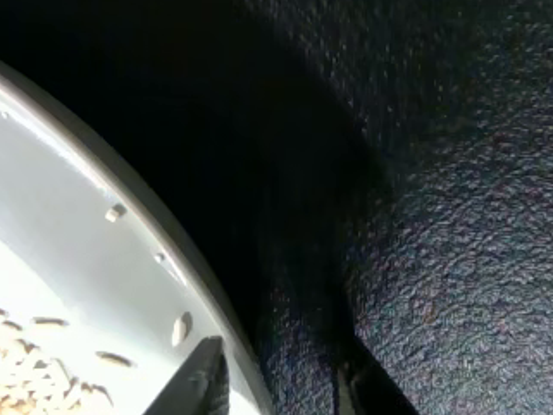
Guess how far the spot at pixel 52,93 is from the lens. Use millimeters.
96 mm.

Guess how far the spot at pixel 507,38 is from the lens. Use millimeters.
79 mm.

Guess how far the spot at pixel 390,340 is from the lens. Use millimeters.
101 mm.

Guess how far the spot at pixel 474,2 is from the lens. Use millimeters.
78 mm.

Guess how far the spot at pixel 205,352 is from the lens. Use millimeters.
87 mm.

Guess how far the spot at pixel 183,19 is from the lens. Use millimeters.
87 mm.

